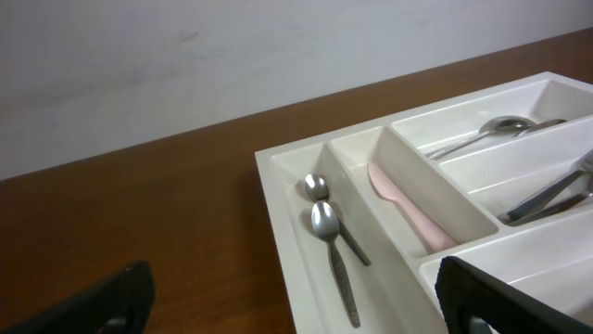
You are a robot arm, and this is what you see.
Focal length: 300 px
**which one is more distant the spot at column 489, row 15 or the spot at column 45, row 33**
spot at column 489, row 15

**The spot at column 281, row 150 — depth? (in metres) Digits only.**
0.385

**The spot at column 426, row 283 — depth? (in metres) Digits only.**
0.209

**Which sits in front relative to the camera, the spot at column 338, row 70 or the spot at column 352, row 148?**
spot at column 352, row 148

**how far away is the spot at column 160, row 122 from the camera in this shot
(in metres) Digits only.**
0.588

